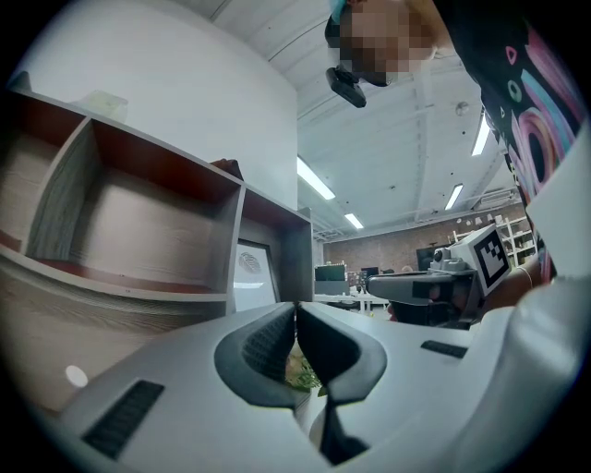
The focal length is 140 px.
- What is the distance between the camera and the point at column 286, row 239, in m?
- 0.544m, roughly.
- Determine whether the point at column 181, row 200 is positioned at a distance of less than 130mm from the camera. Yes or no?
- No
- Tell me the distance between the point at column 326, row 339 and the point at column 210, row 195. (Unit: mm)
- Just about 380mm.
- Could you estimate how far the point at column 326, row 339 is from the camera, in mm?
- 69mm from the camera.
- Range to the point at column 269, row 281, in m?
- About 0.422m.
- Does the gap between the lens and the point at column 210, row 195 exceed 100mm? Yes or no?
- Yes
